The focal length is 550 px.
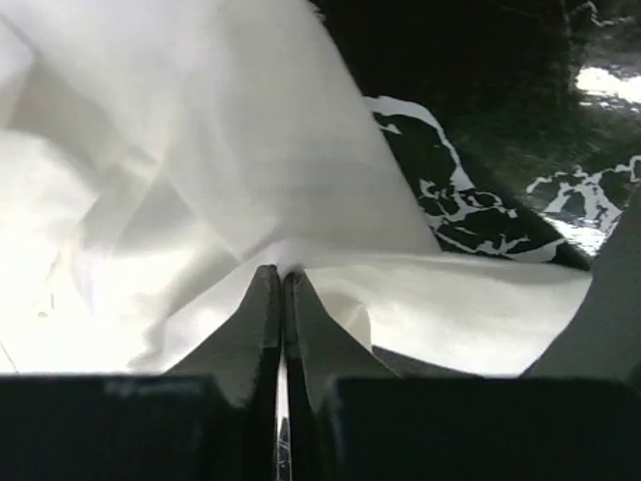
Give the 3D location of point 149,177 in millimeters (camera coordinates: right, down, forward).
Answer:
(-56, -21, 175)

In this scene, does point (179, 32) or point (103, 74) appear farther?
point (103, 74)

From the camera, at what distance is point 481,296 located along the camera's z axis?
0.166 metres

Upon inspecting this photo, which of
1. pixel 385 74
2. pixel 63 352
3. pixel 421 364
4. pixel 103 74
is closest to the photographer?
pixel 385 74

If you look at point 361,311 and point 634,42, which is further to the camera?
point 361,311

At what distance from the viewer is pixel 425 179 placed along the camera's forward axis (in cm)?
15.0

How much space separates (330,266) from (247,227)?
2.8 cm

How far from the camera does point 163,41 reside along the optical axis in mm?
140

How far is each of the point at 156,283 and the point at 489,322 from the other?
11.1 centimetres

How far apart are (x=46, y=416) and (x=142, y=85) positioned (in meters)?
0.138

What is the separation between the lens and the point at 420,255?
16.5 cm

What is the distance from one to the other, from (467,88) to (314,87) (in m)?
0.038

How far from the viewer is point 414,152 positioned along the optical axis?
0.478 feet

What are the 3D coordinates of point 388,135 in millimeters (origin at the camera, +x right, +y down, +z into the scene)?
(18, -28, 145)

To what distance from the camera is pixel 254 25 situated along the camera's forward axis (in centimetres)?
12.9

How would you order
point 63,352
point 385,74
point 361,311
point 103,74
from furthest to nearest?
point 63,352
point 361,311
point 103,74
point 385,74

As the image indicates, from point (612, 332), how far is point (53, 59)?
195 mm

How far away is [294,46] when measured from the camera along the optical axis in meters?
0.132

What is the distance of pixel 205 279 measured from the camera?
192 millimetres

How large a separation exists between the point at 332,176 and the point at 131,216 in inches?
2.77

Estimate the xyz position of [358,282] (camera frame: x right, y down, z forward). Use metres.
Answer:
(0.012, 0.013, 0.172)

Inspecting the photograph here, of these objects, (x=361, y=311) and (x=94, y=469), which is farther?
(x=361, y=311)

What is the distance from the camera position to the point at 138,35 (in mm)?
143
